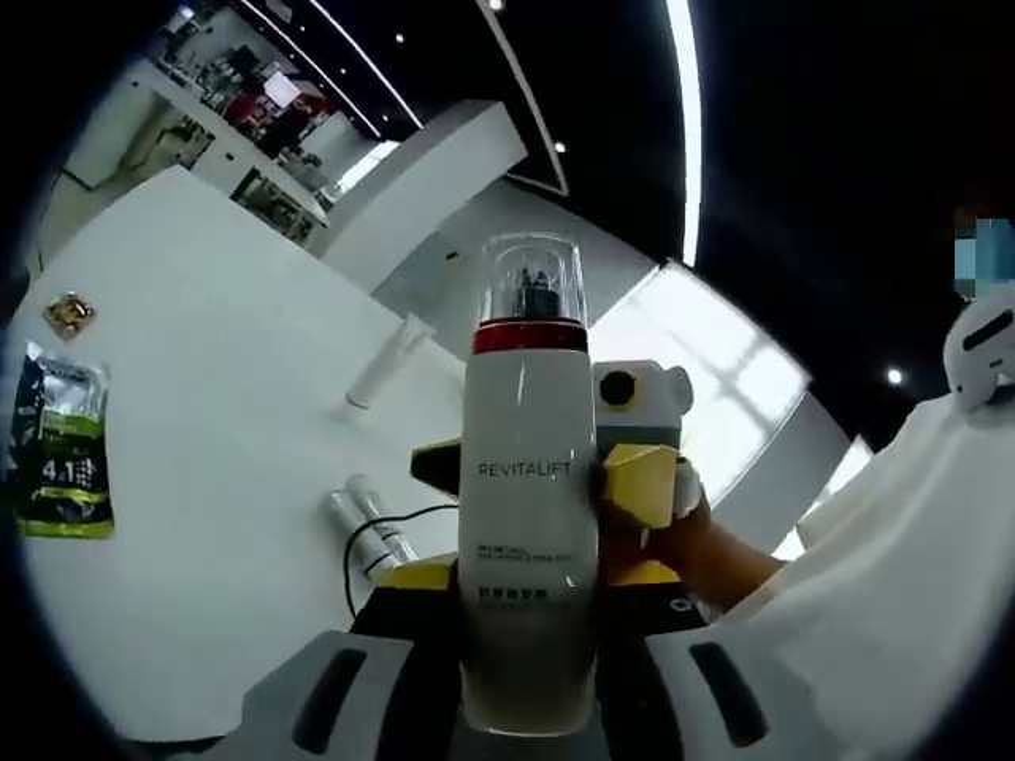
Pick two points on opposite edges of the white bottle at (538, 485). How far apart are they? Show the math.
Physical size ≈ 3.4 cm
Edges: (460, 485), (587, 485)
Size in the image = 587 − 460 = 127 px
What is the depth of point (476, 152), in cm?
246.0
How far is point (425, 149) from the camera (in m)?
2.251
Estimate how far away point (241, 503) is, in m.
0.196
